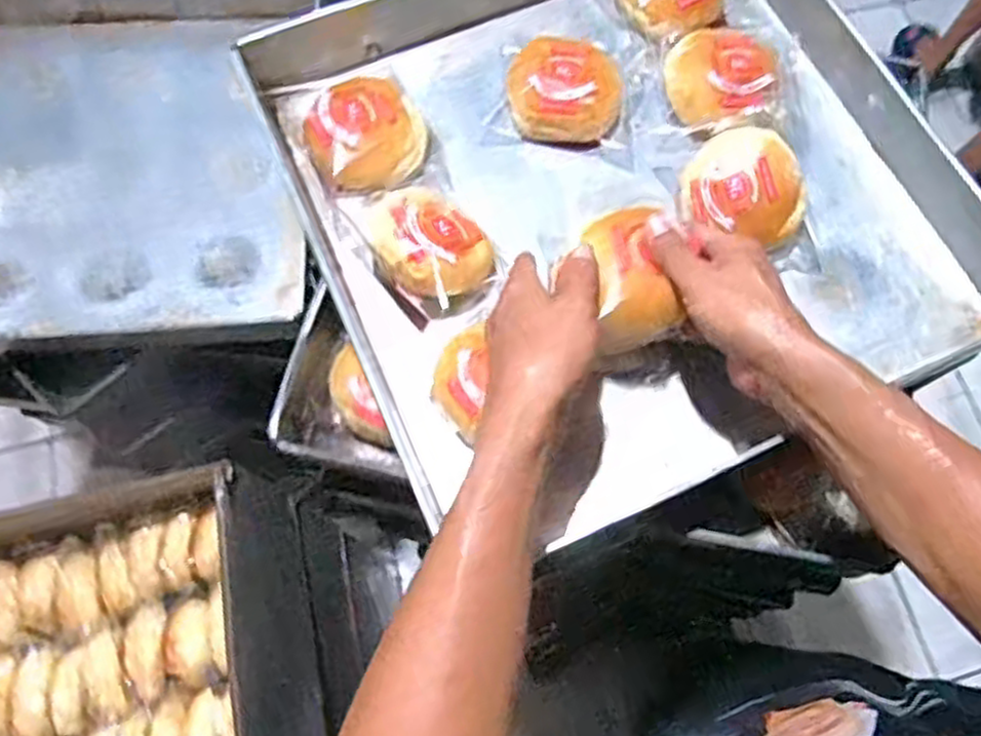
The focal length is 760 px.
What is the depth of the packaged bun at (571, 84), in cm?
61.9
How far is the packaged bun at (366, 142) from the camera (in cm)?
59.4
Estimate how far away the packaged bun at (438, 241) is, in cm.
56.6
